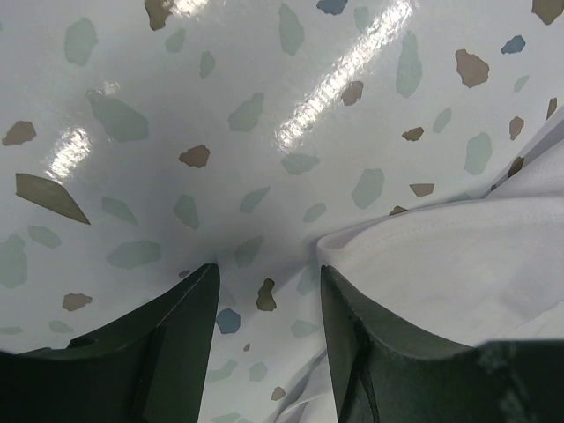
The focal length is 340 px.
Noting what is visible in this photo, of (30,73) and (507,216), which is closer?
(30,73)

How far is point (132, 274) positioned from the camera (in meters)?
0.141

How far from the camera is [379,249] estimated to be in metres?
0.165

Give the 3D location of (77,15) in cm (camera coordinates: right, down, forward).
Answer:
(-6.3, -6.0, 10.2)

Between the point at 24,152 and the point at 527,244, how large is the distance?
228 mm

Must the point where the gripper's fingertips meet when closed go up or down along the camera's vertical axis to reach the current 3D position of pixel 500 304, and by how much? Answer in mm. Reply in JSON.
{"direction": "down", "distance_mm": 29}

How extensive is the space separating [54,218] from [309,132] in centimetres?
10.1

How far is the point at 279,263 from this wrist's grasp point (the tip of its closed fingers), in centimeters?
1.1

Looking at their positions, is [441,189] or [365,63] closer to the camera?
[365,63]

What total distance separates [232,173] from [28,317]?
0.101 meters

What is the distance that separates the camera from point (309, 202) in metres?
0.150

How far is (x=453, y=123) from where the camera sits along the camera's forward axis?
15.3cm

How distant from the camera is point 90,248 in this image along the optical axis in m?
0.132

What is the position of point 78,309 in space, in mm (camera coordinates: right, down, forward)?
(-87, 40, 141)

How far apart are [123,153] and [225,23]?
5.7 centimetres

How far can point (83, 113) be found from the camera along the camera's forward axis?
0.371 feet

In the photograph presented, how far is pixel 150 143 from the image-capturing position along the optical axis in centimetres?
12.3

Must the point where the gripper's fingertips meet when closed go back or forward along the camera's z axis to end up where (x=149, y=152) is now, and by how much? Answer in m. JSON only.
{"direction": "back", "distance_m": 0.025}

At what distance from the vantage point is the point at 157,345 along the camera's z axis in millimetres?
75

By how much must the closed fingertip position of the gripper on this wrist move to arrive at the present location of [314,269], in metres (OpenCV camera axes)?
(0.021, 0.002, 0.017)

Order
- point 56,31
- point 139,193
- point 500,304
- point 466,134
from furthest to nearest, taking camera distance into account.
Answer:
point 500,304, point 466,134, point 139,193, point 56,31

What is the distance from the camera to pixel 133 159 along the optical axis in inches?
4.85

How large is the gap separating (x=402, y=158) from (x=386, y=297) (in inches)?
2.89

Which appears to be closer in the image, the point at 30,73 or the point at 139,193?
the point at 30,73

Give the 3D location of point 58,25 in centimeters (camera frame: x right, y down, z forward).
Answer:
(-6.9, -5.7, 10.2)

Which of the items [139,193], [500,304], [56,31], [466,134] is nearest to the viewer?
[56,31]

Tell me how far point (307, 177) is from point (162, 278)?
0.075 m
